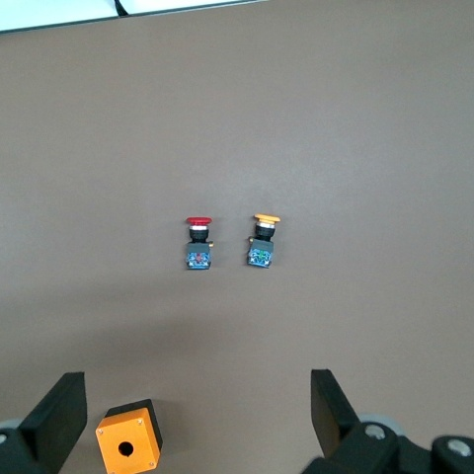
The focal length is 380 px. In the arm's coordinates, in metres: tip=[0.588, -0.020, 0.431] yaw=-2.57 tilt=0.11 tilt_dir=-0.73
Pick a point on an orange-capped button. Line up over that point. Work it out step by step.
Orange-capped button: at (263, 242)
Spot straight below the gripper: (222, 273)
Error right in the image: about 0.062 m
Error up in the image: about 0.048 m
Image right, in the arm's axes = (cos(yaw), sin(yaw)) = (cos(-2.57), sin(-2.57)) = (-0.841, -0.541)
Image up, in the arm's axes = (-sin(yaw), cos(yaw)) = (0.541, -0.841)
Move = error right * image right + error up * image up = 0.062 * (-0.841, -0.541) + 0.048 * (0.541, -0.841) = (-0.026, -0.074) m
New position = tip + move = (0.588, -0.020) + (-0.026, -0.074) = (0.562, -0.094) m
Distance to move = sqrt((-0.026)^2 + (-0.074)^2) = 0.078 m
Lined up before the move (within 0.02 m)? 0.078 >= 0.02, so no
